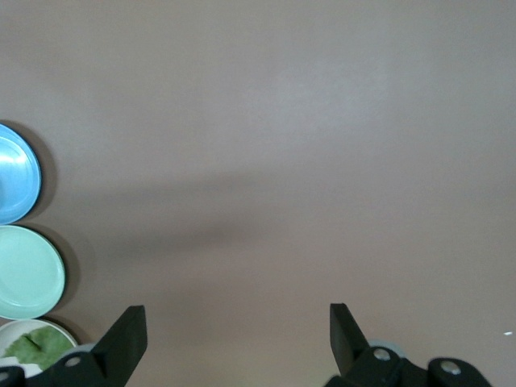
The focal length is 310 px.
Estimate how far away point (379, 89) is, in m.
0.554
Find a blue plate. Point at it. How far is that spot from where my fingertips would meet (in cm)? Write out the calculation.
Where the fingertips would meet: pixel (239, 308), depth ≈ 16.4 cm
Blue plate: pixel (20, 172), depth ≈ 58.1 cm
Forward = object depth - fingertip depth = 58.1 - 16.4 = 41.7 cm
Right of the fingertips ≈ -44.0 cm
Down from the fingertips ≈ -10.1 cm
Total distance = sqrt(forward^2 + right^2 + down^2) = sqrt(41.7^2 + (-44.0)^2 + (-10.1)^2) = 61.5 cm
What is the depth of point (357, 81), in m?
0.553
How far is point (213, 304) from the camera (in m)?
0.634
